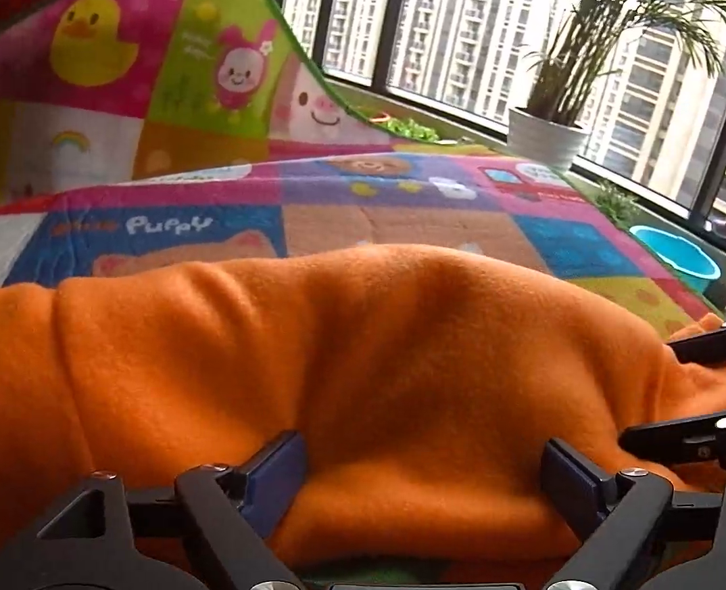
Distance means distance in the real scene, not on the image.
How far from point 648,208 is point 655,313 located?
1809 millimetres

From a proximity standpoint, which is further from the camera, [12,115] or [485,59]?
[485,59]

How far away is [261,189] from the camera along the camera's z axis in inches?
15.79

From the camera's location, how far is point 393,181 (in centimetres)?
45.1

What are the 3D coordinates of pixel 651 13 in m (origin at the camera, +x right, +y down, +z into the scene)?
(1.017, -1.069, 1.434)

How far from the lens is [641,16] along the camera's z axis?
57.39 inches

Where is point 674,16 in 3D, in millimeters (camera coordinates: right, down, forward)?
(1101, -1059, 1396)

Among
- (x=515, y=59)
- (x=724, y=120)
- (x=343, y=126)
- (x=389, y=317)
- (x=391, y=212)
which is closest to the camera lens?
(x=389, y=317)

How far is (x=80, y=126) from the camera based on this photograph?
21.16 inches

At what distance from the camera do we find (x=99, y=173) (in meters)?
0.575

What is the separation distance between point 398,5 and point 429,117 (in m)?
0.820

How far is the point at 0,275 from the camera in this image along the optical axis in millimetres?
268

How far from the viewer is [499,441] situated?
14.6cm

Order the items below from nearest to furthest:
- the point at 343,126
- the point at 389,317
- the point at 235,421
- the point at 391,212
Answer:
1. the point at 235,421
2. the point at 389,317
3. the point at 391,212
4. the point at 343,126

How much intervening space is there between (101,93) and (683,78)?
2.039 metres

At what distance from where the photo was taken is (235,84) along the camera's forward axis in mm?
651

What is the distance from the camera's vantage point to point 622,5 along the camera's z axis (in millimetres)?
1456

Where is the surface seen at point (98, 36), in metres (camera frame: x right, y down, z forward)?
(-0.335, -0.320, 0.506)

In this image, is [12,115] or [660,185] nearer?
[12,115]

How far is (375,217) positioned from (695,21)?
1869 millimetres

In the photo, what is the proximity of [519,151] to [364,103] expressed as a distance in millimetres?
1362

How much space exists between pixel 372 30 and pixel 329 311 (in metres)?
3.220

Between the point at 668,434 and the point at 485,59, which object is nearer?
the point at 668,434
